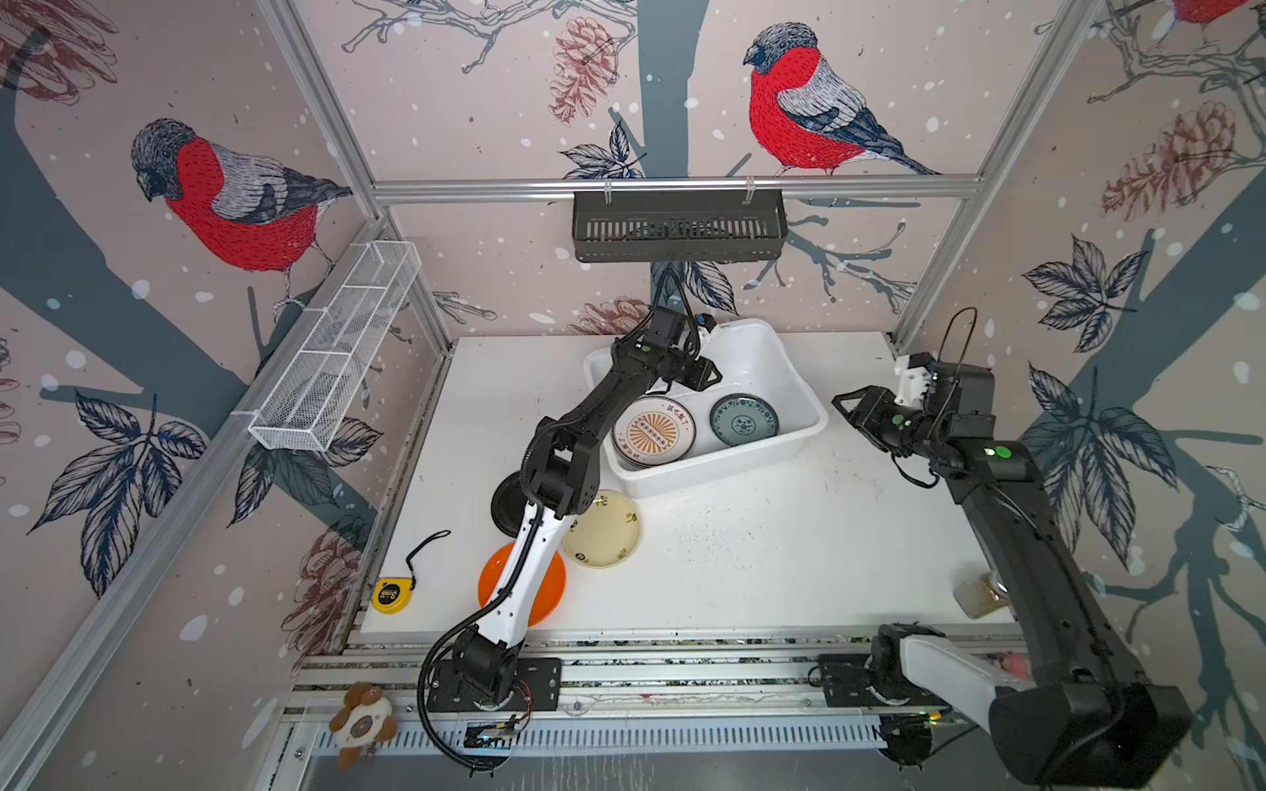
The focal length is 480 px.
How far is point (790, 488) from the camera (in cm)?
98.1
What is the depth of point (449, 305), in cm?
119.8
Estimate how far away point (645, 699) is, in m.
0.738
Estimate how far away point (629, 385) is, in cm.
74.9
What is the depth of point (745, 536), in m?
0.903
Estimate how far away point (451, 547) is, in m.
0.903
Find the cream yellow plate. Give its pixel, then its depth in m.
(605, 535), 0.900 m
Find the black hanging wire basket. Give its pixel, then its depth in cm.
(608, 225), 95.6 cm
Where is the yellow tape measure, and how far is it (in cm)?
(390, 596), 82.1 cm
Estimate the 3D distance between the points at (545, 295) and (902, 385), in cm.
82.0
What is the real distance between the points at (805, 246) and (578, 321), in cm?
57.8
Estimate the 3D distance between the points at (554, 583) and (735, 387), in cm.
58.1
